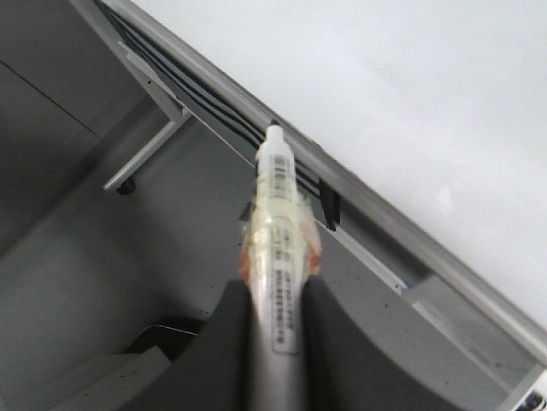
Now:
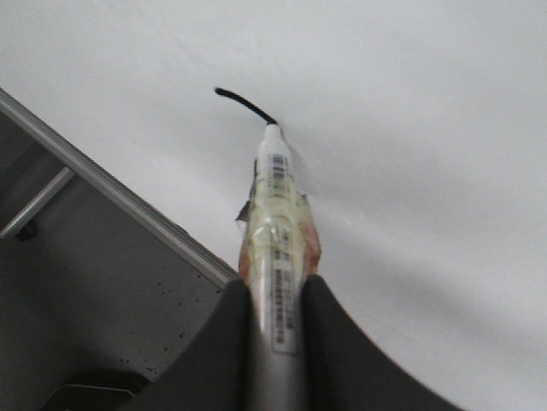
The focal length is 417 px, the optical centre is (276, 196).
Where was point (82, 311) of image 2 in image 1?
[170, 262]
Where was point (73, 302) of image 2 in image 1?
[162, 254]
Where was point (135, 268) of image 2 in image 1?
[218, 228]
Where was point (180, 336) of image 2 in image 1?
hidden
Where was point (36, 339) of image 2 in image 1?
[129, 283]
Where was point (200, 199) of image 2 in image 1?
[352, 114]
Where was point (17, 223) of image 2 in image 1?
[119, 179]
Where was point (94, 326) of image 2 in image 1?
[179, 277]
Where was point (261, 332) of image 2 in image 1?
moved
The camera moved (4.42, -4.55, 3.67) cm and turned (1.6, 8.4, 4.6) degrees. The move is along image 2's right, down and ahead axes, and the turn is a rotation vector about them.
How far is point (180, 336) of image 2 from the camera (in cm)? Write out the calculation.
Match in image 1: hidden, so can't triangulate
Depth ≈ 103.6 cm
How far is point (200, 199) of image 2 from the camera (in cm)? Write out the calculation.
Match in image 1: (352, 114)
Lens distortion: small
Without the rotation = (352, 114) rotated by (-1.6, -8.4, -4.6) degrees = (284, 124)
Parallax in x = 284 - 200 = 84 px
Pixels from centre = 284 - 276 = 8 px
Depth = (focal length × move right - pixels from centre × move ahead) / parallax = (417 × 4.42 - 8 × 3.67) / 84 = (1843.14 - 29.36) / 84 = 1813.78 / 84 = 21.6 cm
